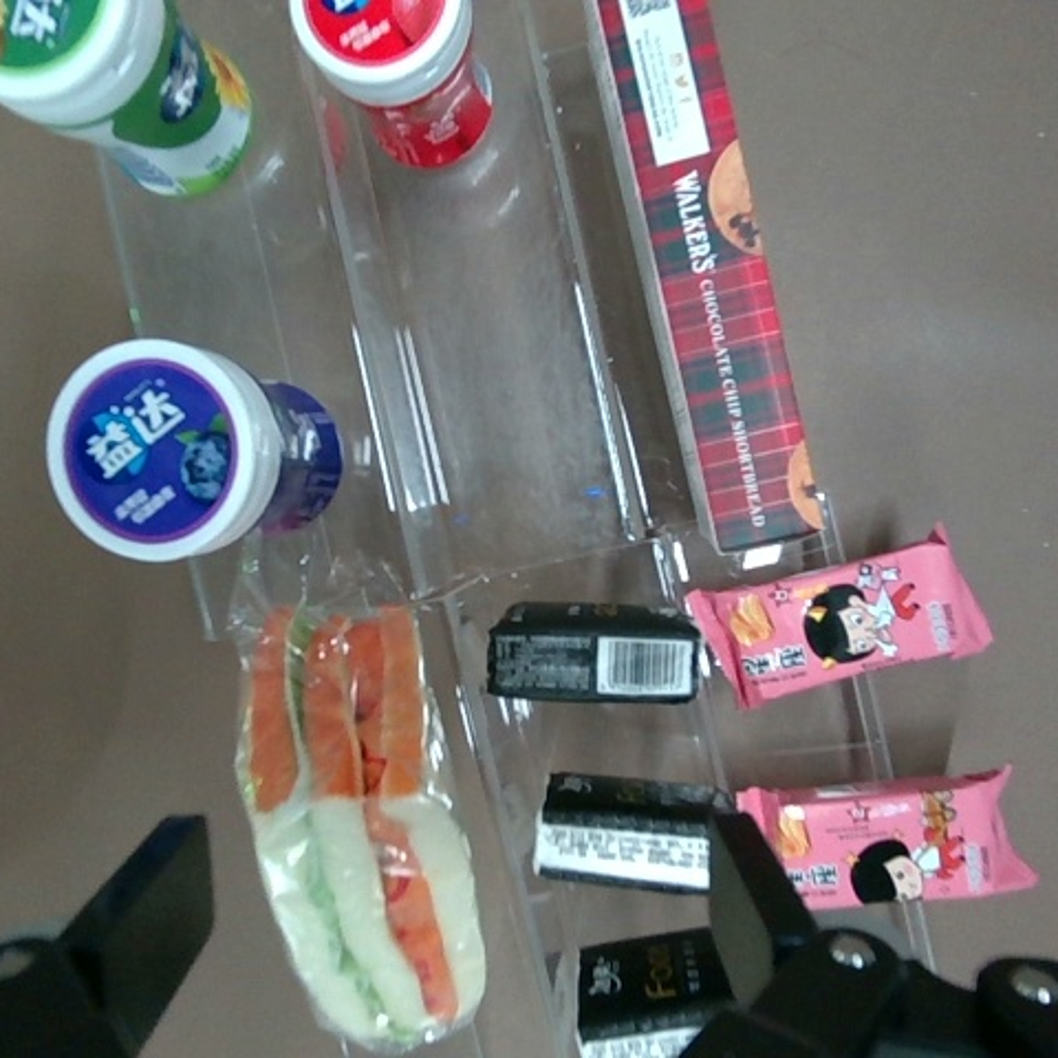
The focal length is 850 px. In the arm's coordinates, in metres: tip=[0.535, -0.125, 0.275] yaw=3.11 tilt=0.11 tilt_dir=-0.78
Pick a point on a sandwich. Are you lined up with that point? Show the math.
Sandwich: pixel (360, 838)
Spot straight below the gripper: (527, 662)
Error right in the image ≈ -0.030 m
Error up in the image ≈ -0.019 m
Image right, in the arm's axes = (cos(yaw), sin(yaw)) = (cos(3.11), sin(3.11)) = (-1.000, 0.032)
Image up, in the arm's axes = (-sin(yaw), cos(yaw)) = (-0.032, -1.000)
Move = error right × image right + error up × image up = -0.030 × (-1.000, 0.032) + (-0.019) × (-0.032, -1.000) = (0.031, 0.018) m
Goal = tip + move = (0.535, -0.125) + (0.031, 0.018) = (0.566, -0.107) m
Length of the move = √(0.031² + 0.018²) = 0.036 m
Lined up (within 0.02 m)? 0.036 ≥ 0.02, so no
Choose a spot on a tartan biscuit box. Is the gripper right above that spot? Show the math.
Tartan biscuit box: pixel (708, 289)
Spot straight below the gripper: (527, 662)
Error right in the image ≈ 0.068 m
Error up in the image ≈ 0.132 m
Image right, in the arm's axes = (cos(yaw), sin(yaw)) = (cos(3.11), sin(3.11)) = (-1.000, 0.032)
Image up, in the arm's axes = (-sin(yaw), cos(yaw)) = (-0.032, -1.000)
Move = error right × image right + error up × image up = 0.068 × (-1.000, 0.032) + 0.132 × (-0.032, -1.000) = (-0.072, -0.130) m
Goal = tip + move = (0.535, -0.125) + (-0.072, -0.130) = (0.463, -0.255) m
Length of the move = √((-0.072)² + (-0.130)²) = 0.149 m
Lined up (within 0.02 m)? 0.149 ≥ 0.02, so no
